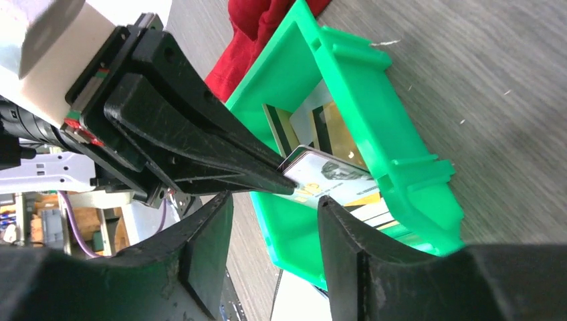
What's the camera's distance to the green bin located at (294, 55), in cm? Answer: 20.5
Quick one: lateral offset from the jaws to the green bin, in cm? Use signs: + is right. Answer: +1.4
